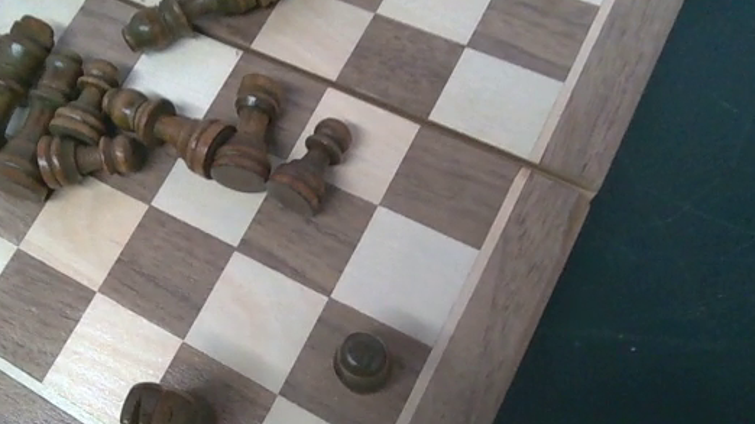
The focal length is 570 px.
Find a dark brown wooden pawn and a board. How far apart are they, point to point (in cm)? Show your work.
Dark brown wooden pawn: at (298, 180), depth ≈ 15.0 cm
Board: at (485, 71), depth ≈ 16.8 cm
Gap in the image plane ≈ 6.6 cm
Depth gap = 16.8 - 15.0 = 1.8 cm
Straight-line distance = √(gap in the image plane² + depth gap²) = √(6.6² + 1.8²) = 6.8 cm
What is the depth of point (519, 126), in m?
0.162
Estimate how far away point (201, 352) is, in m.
0.156
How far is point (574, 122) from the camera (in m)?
0.160
